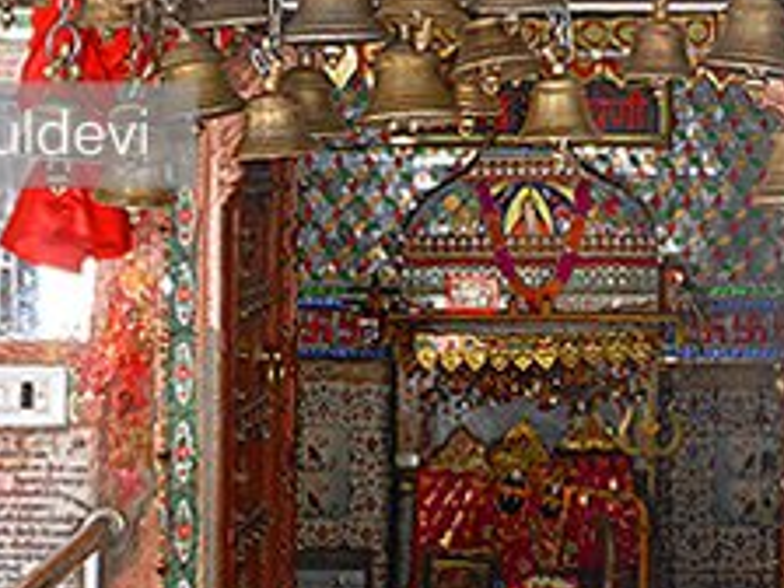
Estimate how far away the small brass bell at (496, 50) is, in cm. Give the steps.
Opposite edges: (455, 55), (538, 55)
True span ~ 20.2 cm
Apparent span = 538 - 455 = 83 px
Focal length ~ 2030 px
Distance = focal length * true span / apparent span = 2030 * 20.2 / 83 = 494.0 cm
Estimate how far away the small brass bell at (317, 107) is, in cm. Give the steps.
Opposite edges: (291, 66), (341, 136)
True span ~ 21.8 cm
Apparent span = sqrt((341 - 291)**2 + (136 - 66)**2) = 86 px
Distance = focal length * true span / apparent span = 2030 * 21.8 / 86 = 514.6 cm
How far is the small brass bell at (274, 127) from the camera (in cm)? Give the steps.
Opposite edges: (238, 143), (313, 143)
True span ~ 17.7 cm
Apparent span = 313 - 238 = 75 px
Distance = focal length * true span / apparent span = 2030 * 17.7 / 75 = 479.1 cm
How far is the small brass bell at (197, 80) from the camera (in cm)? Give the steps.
Opposite edges: (180, 33), (236, 112)
True span ~ 23.4 cm
Apparent span = sqrt((236 - 180)**2 + (112 - 33)**2) = 97 px
Distance = focal length * true span / apparent span = 2030 * 23.4 / 97 = 489.7 cm
